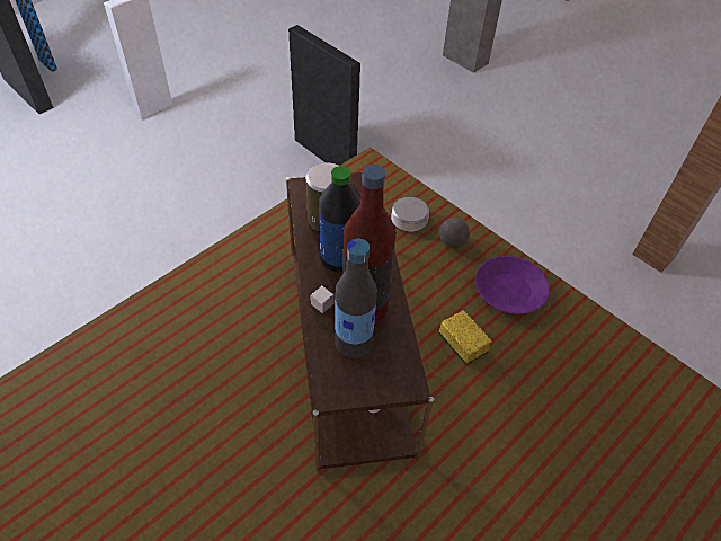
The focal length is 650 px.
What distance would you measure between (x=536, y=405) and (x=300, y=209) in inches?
22.61

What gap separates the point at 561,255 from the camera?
257.0 centimetres

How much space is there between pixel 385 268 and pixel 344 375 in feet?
0.593

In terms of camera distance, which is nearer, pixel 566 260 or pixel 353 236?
pixel 353 236

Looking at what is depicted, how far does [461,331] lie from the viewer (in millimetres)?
1267

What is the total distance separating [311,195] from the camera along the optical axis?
1119mm

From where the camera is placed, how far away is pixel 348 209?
1.015 metres

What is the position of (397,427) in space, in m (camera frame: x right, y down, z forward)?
(0.065, 0.282, 1.165)

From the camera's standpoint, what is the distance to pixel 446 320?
4.208 feet

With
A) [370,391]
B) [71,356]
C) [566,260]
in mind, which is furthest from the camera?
[566,260]

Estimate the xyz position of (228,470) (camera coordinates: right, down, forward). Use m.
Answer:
(-0.230, 0.348, 1.116)

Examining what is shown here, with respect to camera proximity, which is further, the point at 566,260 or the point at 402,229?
the point at 566,260

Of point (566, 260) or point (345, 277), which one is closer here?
point (345, 277)

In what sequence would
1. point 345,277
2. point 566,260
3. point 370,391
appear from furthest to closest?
point 566,260
point 370,391
point 345,277

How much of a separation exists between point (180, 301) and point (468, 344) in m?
0.594

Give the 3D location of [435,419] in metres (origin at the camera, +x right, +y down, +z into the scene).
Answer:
(0.137, 0.274, 1.192)

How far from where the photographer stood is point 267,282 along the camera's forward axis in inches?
54.27

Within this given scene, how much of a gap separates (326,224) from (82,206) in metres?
1.958

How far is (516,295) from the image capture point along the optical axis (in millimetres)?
1374

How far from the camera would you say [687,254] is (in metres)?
2.595

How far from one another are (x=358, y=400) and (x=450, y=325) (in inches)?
14.34

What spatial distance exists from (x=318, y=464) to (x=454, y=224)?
1.967 feet

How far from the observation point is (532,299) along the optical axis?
4.480 feet
